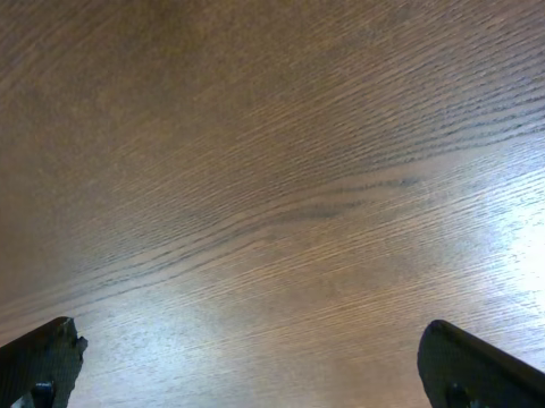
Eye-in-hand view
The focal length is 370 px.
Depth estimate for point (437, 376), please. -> approximately 9.0 cm
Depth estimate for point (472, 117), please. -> approximately 20.7 cm
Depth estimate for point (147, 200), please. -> approximately 26.0 cm
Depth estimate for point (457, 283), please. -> approximately 25.1 cm
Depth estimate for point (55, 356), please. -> approximately 8.0 cm
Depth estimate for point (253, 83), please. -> approximately 21.6 cm
